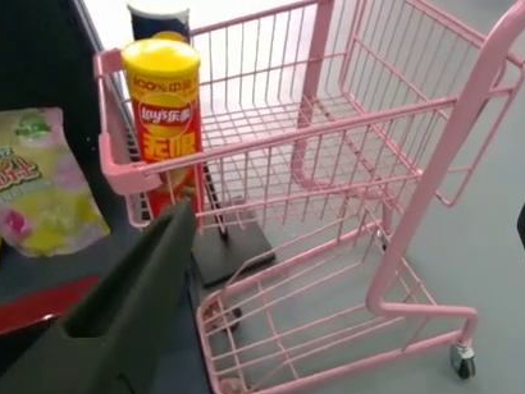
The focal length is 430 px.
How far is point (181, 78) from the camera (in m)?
0.385
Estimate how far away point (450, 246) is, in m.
1.332
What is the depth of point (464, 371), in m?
1.037
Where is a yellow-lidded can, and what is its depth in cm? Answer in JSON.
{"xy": [163, 62], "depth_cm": 37.8}
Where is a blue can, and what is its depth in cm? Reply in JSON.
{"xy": [154, 27], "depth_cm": 48.8}
